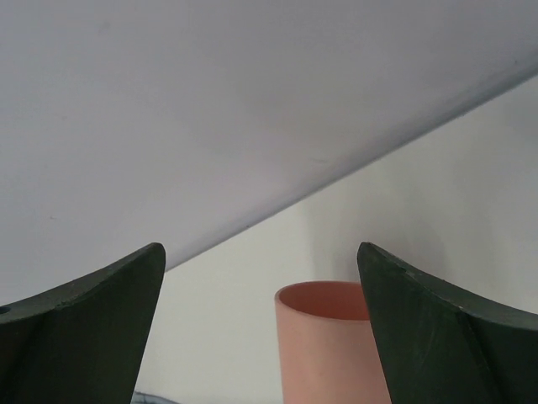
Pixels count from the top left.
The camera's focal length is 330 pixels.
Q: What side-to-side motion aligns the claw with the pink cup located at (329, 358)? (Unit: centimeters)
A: Close to 3.3 centimeters right.
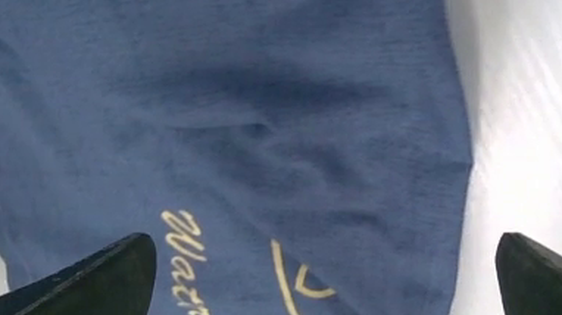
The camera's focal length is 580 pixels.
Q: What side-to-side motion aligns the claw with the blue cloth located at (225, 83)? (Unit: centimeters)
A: Close to 4.9 centimeters left.
